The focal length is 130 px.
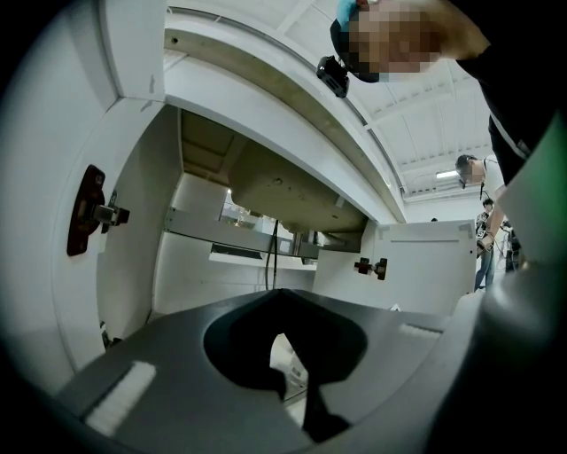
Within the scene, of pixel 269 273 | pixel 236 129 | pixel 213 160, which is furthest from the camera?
pixel 269 273

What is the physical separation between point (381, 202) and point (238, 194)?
45.2cm

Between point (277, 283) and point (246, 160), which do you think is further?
point (277, 283)

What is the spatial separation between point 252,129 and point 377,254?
435mm

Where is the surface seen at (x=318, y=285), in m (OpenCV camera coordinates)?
(0.158, 0.252, 0.505)

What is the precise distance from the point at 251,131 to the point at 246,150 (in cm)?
16.0

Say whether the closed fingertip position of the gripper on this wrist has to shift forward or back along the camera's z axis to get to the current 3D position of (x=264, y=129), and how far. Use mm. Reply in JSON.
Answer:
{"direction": "forward", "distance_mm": 34}

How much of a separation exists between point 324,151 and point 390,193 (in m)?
0.31

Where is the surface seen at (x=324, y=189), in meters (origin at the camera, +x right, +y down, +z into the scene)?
(0.100, -0.078, 0.283)

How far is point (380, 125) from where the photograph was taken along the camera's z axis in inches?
69.54

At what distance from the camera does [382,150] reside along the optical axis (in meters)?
2.23

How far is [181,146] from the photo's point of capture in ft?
0.94

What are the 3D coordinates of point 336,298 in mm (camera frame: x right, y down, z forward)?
(202, 265, 421)

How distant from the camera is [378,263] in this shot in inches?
13.02

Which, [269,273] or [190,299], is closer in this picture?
[190,299]

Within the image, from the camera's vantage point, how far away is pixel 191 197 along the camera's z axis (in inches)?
18.58

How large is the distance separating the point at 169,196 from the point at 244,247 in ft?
1.14

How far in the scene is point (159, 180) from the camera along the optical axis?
23.6cm

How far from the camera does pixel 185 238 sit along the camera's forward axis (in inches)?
17.98

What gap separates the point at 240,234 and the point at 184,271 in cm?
27.6

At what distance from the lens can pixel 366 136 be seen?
1851mm

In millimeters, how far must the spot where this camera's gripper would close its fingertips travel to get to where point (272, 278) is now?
606

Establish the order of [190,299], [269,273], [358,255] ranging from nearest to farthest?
1. [358,255]
2. [190,299]
3. [269,273]

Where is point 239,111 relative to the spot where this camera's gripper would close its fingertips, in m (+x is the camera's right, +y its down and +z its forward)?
(-0.055, -0.187, 0.016)

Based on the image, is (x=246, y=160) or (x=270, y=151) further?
(x=246, y=160)

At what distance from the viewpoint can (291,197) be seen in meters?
0.30

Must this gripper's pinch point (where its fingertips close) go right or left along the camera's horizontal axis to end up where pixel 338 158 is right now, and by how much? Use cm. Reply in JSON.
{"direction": "right", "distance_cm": 10.9}
